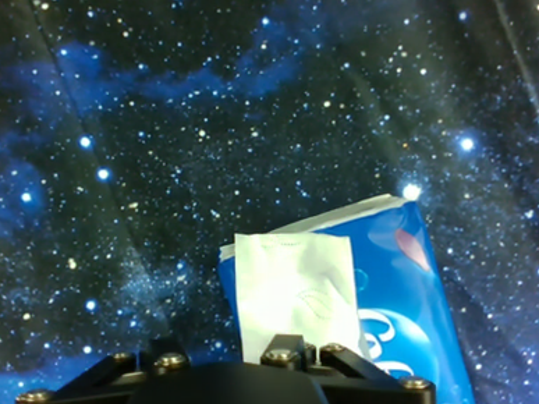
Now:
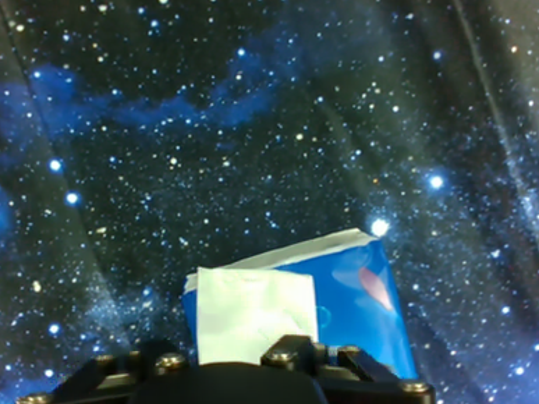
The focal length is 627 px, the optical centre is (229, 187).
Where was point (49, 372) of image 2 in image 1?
[87, 349]
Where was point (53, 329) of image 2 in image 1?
[90, 305]
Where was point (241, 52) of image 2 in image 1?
[265, 21]
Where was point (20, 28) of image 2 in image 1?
[44, 6]
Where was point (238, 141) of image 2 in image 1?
[266, 111]
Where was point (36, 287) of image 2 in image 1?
[72, 264]
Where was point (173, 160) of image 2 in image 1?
[201, 133]
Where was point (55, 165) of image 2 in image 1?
[84, 141]
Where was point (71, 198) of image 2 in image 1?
[102, 174]
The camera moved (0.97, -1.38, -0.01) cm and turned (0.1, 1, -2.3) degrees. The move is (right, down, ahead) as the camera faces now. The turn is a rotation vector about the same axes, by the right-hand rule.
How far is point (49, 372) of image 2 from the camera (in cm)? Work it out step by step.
Match in image 1: (87, 349)
Lens distortion: small
Without the rotation = (87, 349) rotated by (-0.1, -1, 2.3) degrees = (69, 345)
Shift in y = 345 - 372 = -27 px
Pixels from centre = 345 - 187 = 158 px
Depth = (focal length * move down - pixels from centre * move ahead) / shift = (627 * (-1.38) - 158 * (-0.01)) / (-27) = (-865.26 - (-1.58)) / (-27) = -863.68 / (-27) = 32.0 cm
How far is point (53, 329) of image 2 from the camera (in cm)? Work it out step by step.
Match in image 1: (90, 305)
Lens distortion: small
Without the rotation = (90, 305) rotated by (-0.1, -1, 2.3) degrees = (74, 301)
Shift in y = 301 - 329 = -28 px
Pixels from centre = 301 - 187 = 114 px
Depth = (focal length * move down - pixels from centre * move ahead) / shift = (627 * (-1.38) - 114 * (-0.01)) / (-28) = (-865.26 - (-1.14)) / (-28) = -864.12 / (-28) = 30.9 cm
